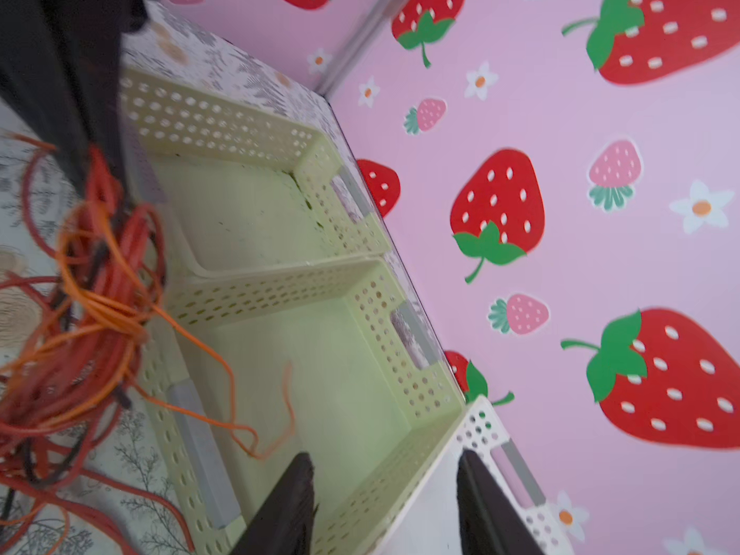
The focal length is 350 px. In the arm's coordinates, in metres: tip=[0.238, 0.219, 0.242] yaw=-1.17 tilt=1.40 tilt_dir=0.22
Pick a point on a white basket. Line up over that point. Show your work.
White basket: pixel (484, 428)
Spot straight below the gripper: below the picture
Offset right in the picture ~ 0.350 m
Offset up in the picture ~ 0.187 m
Picture right, in the arm's axes = (cos(yaw), sin(yaw)) = (cos(-1.17), sin(-1.17)) = (0.390, -0.921)
Picture up, in the arm's axes = (-sin(yaw), cos(yaw)) = (0.921, 0.390)
Move = offset right * picture right + offset up * picture up = 0.350 * (0.390, -0.921) + 0.187 * (0.921, 0.390) = (0.309, -0.249) m
Goal = tip + move = (0.238, 0.219) + (0.309, -0.249) = (0.547, -0.030) m
Distance to move = sqrt(0.309**2 + (-0.249)**2) = 0.397 m
Already lined up (within 0.02 m)? 0.397 >= 0.02, so no
